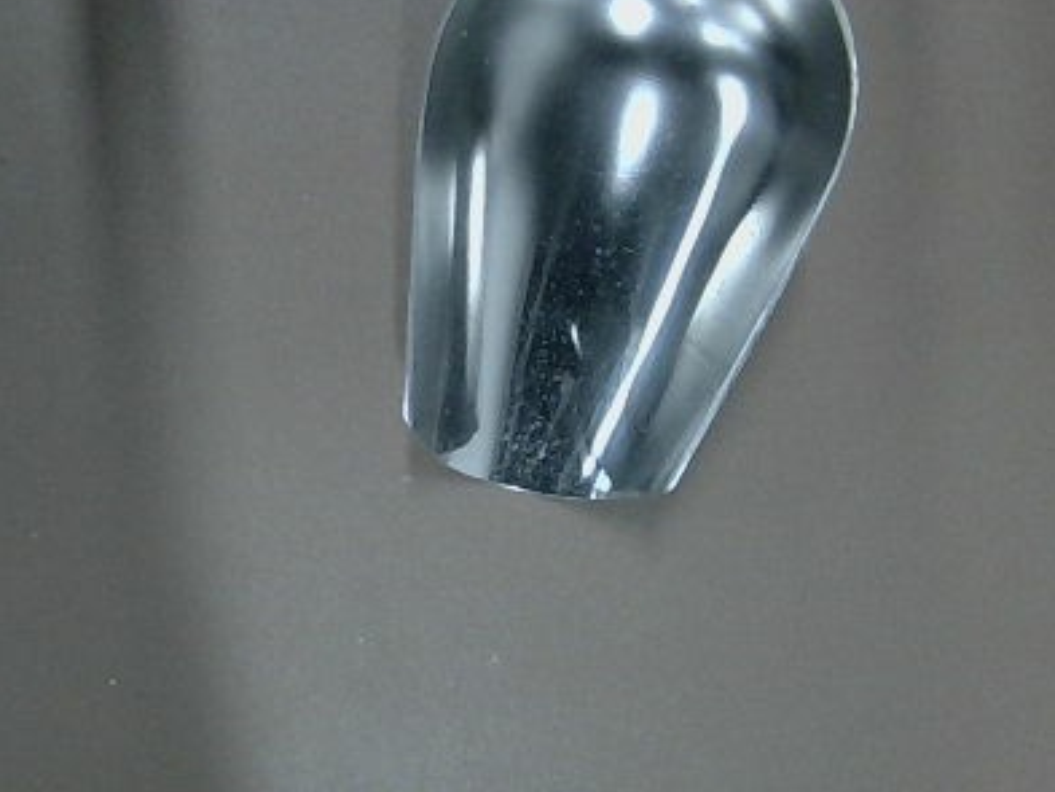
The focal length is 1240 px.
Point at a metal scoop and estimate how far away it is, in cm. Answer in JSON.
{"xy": [624, 285], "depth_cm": 29.9}
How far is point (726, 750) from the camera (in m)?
0.333
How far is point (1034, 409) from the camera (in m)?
0.326
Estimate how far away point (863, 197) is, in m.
0.321
